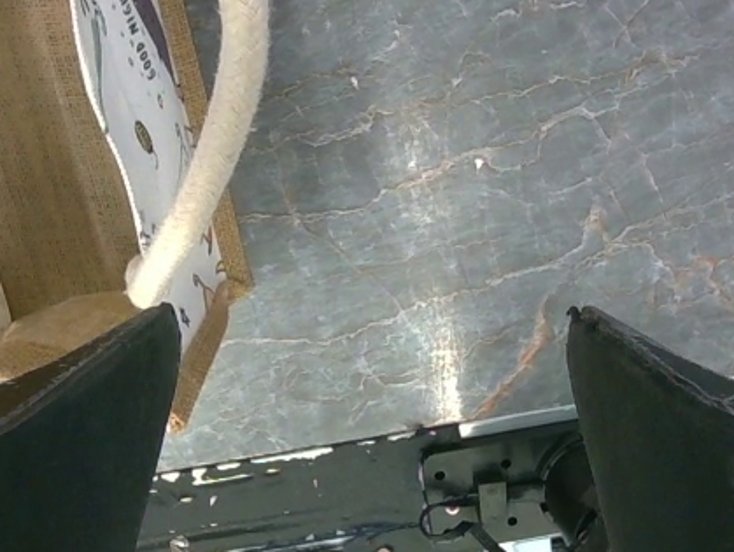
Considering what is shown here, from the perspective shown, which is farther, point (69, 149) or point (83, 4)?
point (69, 149)

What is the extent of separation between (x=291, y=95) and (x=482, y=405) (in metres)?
0.209

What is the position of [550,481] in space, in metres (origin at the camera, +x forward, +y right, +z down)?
(0.402, 0.108, 0.120)

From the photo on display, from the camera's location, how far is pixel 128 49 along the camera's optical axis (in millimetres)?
237

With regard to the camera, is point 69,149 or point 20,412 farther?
point 69,149

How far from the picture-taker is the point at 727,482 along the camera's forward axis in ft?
0.272

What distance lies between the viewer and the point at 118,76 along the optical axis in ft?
0.735

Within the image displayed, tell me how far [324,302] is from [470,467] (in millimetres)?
132

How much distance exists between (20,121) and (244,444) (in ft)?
0.701

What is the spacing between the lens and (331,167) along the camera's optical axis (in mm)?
364

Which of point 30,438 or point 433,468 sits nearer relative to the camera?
point 30,438

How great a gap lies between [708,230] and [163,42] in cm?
30.9

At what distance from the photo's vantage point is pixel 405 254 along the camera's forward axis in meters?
0.380

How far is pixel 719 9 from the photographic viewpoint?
13.91 inches

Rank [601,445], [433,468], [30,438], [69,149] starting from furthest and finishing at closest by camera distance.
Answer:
[433,468]
[69,149]
[601,445]
[30,438]

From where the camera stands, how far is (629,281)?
0.392m

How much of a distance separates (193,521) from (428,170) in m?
0.250

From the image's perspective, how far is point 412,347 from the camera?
0.395m

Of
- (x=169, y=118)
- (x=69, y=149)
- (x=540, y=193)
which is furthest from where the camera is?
(x=540, y=193)

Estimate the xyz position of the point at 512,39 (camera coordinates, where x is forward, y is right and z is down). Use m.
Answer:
(0.352, 0.076, -0.124)

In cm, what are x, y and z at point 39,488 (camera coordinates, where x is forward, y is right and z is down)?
(8.9, -4.2, 2.7)

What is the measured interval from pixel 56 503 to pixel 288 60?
29.1cm

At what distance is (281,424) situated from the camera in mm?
403
